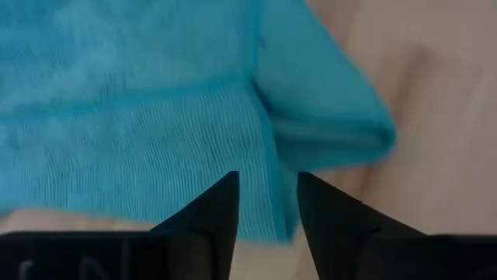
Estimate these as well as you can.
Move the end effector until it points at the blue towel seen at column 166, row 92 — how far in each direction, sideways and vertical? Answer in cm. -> left 5.7, then up 3.4
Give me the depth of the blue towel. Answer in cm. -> 14.0
